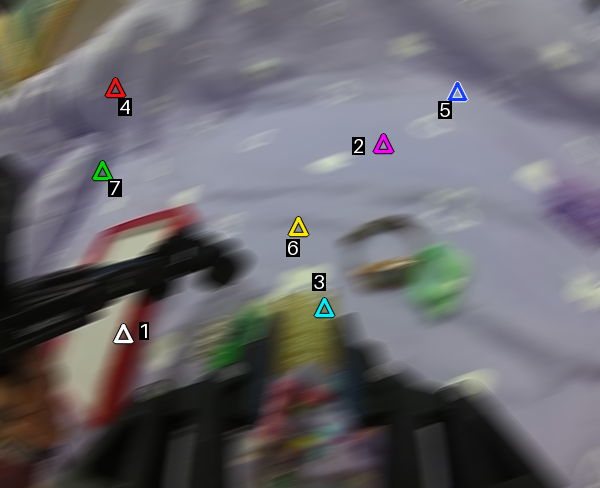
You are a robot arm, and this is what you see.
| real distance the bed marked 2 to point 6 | 144 mm |
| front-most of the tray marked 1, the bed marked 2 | The tray |
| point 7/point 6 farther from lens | Point 7 |
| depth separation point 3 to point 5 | 153 mm |
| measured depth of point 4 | 434 mm |
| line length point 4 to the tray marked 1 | 605 mm |
